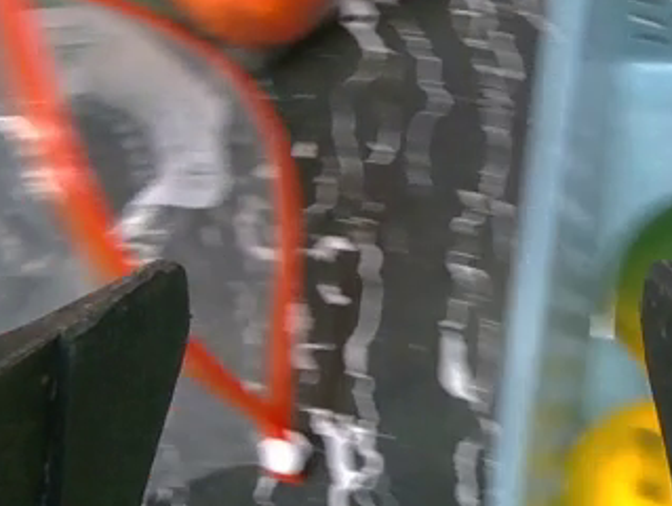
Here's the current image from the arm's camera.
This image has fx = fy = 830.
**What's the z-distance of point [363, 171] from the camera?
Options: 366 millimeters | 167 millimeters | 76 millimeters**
366 millimeters

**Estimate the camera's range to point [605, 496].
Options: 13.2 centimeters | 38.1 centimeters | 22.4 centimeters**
22.4 centimeters

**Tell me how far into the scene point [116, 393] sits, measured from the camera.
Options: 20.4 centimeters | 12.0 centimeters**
12.0 centimeters

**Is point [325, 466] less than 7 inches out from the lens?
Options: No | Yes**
No

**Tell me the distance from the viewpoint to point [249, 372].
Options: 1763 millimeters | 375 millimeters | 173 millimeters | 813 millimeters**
375 millimeters

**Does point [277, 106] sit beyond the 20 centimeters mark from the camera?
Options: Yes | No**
Yes

